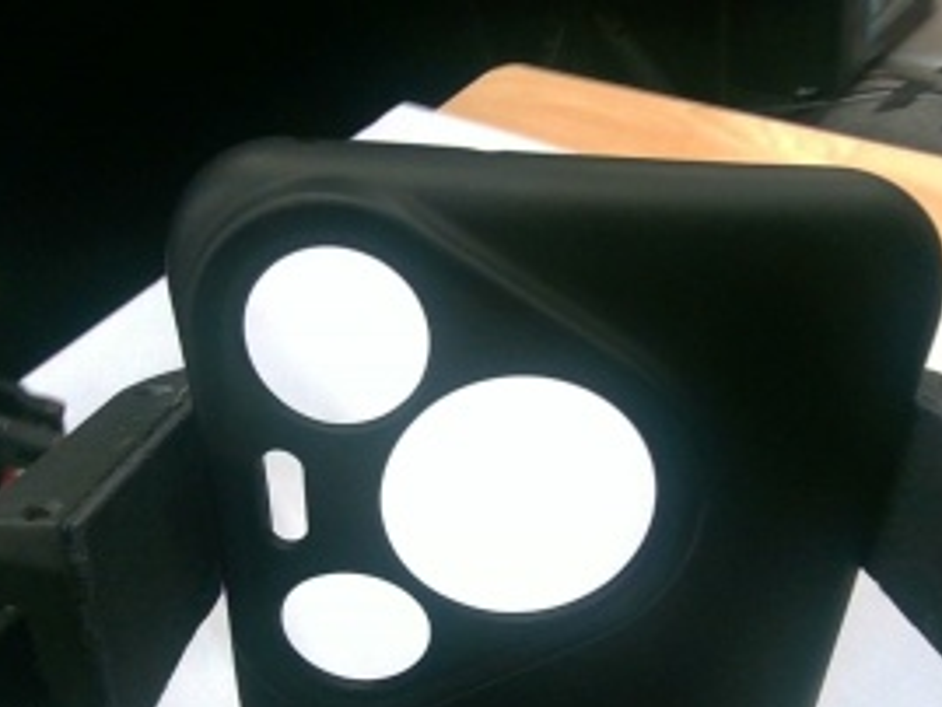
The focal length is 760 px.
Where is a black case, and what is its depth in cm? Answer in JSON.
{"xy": [709, 288], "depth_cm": 7.6}
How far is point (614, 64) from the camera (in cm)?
149.9
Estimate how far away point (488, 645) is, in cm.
9.1
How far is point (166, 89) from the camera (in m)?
1.110
